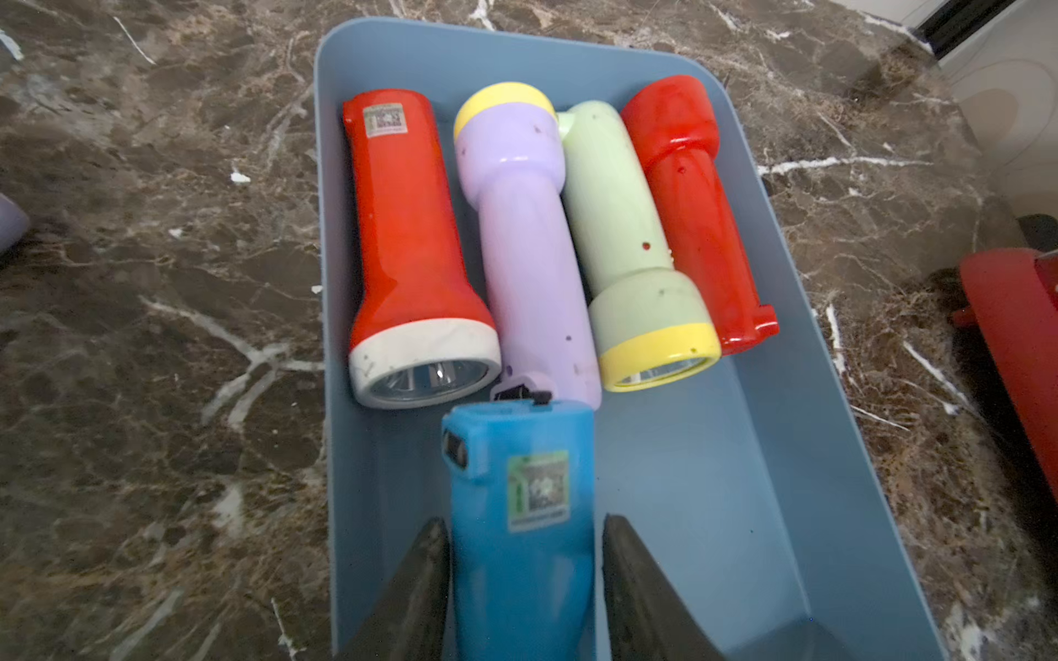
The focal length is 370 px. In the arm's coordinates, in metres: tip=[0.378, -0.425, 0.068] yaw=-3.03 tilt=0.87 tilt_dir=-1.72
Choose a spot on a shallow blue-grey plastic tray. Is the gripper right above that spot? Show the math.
Shallow blue-grey plastic tray: pixel (733, 464)
Going straight down, the gripper lands at: (524, 539)
Offset right in the picture ≈ 0.113 m
Offset up in the picture ≈ 0.019 m
Picture right, in the arm's axes = (cos(yaw), sin(yaw)) = (cos(-3.03), sin(-3.03)) = (-0.994, -0.111)
Picture up, in the arm's axes = (-sin(yaw), cos(yaw)) = (0.111, -0.994)
Move = offset right × picture right + offset up × picture up = 0.113 × (-0.994, -0.111) + 0.019 × (0.111, -0.994) = (-0.110, -0.031) m
Goal = tip + move = (0.378, -0.425) + (-0.110, -0.031) = (0.268, -0.456) m
Distance to move = √((-0.110)² + (-0.031)²) = 0.114 m
Lined up (within 0.02 m)? 0.114 ≥ 0.02, so no
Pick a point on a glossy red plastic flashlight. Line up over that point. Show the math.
Glossy red plastic flashlight: pixel (670, 120)
Going straight down, the gripper lands at: (524, 539)
Offset right in the picture ≈ 0.070 m
Offset up in the picture ≈ 0.157 m
Picture right, in the arm's axes = (cos(yaw), sin(yaw)) = (cos(-3.03), sin(-3.03)) = (-0.994, -0.111)
Picture up, in the arm's axes = (-sin(yaw), cos(yaw)) = (0.111, -0.994)
Move = offset right × picture right + offset up × picture up = 0.070 × (-0.994, -0.111) + 0.157 × (0.111, -0.994) = (-0.052, -0.164) m
Goal = tip + move = (0.378, -0.425) + (-0.052, -0.164) = (0.326, -0.589) m
Distance to move = √((-0.052)² + (-0.164)²) = 0.172 m
Lined up already (within 0.02 m)? 0.172 ≥ 0.02, so no
